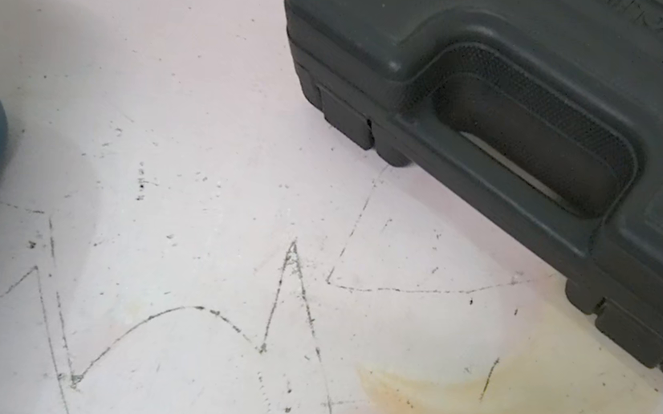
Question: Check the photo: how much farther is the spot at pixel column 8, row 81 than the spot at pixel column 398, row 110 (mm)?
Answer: about 92 mm

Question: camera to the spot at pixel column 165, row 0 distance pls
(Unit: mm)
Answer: about 343 mm

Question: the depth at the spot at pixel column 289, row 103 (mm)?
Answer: about 296 mm

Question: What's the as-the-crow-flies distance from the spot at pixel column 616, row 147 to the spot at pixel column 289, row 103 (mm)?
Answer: about 164 mm

